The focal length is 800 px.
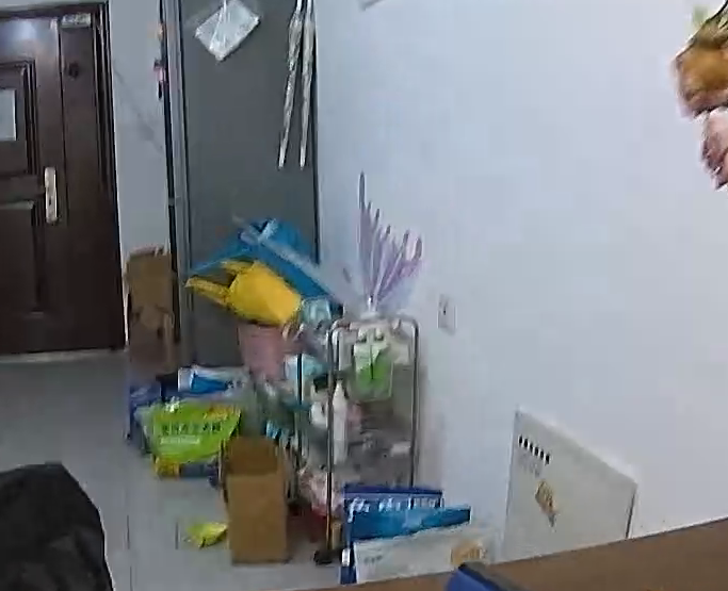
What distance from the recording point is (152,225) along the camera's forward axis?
4.451 meters

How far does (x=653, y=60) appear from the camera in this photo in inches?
43.69

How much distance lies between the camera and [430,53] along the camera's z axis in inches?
75.32

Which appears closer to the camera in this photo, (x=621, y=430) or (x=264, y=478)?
(x=621, y=430)

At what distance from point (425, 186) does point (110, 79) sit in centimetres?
294.7

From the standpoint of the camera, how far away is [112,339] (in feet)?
14.721

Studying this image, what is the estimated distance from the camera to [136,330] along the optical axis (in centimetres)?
413.6

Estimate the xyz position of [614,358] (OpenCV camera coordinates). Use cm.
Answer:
(41.9, 9.5, 127.3)

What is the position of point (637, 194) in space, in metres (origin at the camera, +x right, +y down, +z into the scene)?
(0.432, -0.161, 1.188)

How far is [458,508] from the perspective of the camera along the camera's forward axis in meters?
1.814

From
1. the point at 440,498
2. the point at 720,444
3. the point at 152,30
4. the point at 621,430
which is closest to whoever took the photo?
the point at 720,444

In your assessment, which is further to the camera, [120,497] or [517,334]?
[120,497]

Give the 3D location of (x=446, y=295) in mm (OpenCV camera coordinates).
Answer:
(200, -2, 1931)

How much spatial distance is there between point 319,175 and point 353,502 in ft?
4.646

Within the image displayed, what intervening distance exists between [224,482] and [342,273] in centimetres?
93.5

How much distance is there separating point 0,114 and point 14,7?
640mm

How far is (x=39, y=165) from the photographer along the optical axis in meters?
4.246

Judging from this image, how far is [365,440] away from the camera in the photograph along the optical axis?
211.6 cm

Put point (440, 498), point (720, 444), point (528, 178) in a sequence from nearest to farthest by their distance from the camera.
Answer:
point (720, 444) → point (528, 178) → point (440, 498)

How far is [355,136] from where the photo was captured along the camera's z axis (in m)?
2.520

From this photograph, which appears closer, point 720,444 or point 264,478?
point 720,444

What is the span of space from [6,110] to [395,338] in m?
3.186

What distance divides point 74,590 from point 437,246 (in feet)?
4.058
